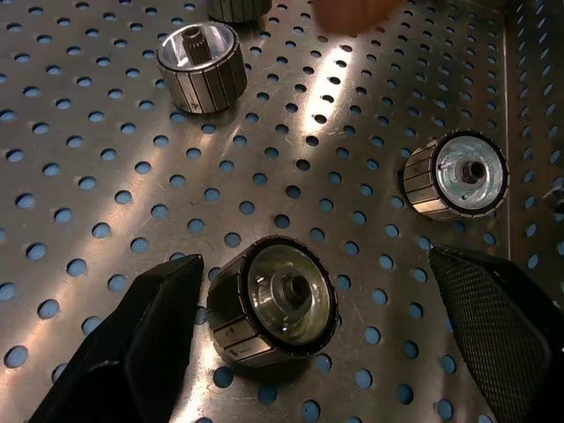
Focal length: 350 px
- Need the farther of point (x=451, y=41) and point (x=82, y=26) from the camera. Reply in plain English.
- That would be point (x=451, y=41).
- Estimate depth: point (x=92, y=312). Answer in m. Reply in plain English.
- Depth: 0.117 m.
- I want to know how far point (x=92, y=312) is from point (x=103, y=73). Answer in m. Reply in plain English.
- That's roughly 0.109 m.
